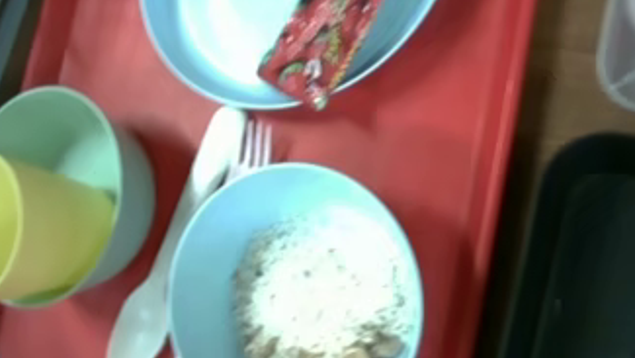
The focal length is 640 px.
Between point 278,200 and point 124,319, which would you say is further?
point 124,319

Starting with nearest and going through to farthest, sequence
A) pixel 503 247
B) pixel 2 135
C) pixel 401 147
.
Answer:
1. pixel 503 247
2. pixel 401 147
3. pixel 2 135

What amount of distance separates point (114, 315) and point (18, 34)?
0.198 metres

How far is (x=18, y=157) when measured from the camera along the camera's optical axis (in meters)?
0.373

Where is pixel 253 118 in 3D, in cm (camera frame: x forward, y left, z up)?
(34.0, 3.5, 3.3)

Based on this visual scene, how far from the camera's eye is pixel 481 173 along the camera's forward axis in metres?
0.290

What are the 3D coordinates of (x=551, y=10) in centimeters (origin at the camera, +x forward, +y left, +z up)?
(29.3, -10.9, 7.8)

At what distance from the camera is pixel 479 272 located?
276 mm

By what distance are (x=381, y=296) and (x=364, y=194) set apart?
0.174ft

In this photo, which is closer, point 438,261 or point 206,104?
point 438,261

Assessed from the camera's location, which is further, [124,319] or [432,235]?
[124,319]

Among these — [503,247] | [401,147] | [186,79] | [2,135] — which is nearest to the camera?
[503,247]

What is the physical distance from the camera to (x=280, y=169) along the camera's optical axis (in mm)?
281

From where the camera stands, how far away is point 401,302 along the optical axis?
0.932 feet

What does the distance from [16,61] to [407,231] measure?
289 mm

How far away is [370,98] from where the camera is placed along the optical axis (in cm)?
32.0

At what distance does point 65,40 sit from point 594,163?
12.73 inches

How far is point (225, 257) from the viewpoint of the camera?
0.315 meters

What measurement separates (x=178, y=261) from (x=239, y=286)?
37 millimetres

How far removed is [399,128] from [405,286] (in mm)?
78

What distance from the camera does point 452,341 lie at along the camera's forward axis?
0.931ft

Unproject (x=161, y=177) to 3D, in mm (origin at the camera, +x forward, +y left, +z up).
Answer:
(364, 90, 1)

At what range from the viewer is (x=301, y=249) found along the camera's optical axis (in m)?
0.308
